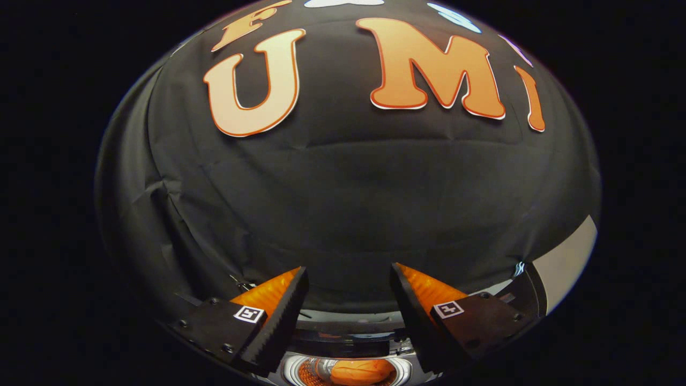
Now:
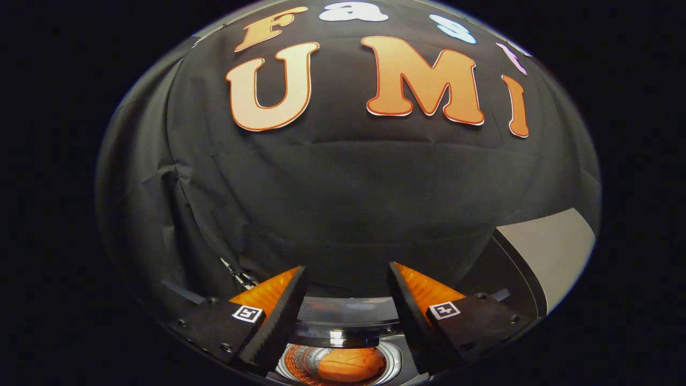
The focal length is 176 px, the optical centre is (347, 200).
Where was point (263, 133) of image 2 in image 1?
[249, 138]
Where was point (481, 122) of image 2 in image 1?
[502, 115]
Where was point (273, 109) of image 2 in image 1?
[257, 110]
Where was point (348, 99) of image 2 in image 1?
[346, 91]
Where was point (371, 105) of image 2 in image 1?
[376, 97]
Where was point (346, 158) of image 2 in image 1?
[349, 163]
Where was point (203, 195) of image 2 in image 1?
[197, 209]
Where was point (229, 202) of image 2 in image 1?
[225, 214]
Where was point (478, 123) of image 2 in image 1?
[499, 117]
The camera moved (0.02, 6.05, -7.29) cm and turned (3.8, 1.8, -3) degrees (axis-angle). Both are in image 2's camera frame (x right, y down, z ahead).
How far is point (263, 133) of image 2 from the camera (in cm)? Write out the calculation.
Same point in image 1: (249, 138)
Lens distortion: too large to triangulate
Depth ≈ 44.9 cm
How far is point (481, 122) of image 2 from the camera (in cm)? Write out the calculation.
Same point in image 1: (502, 115)
Lens distortion: too large to triangulate
Depth ≈ 38.0 cm
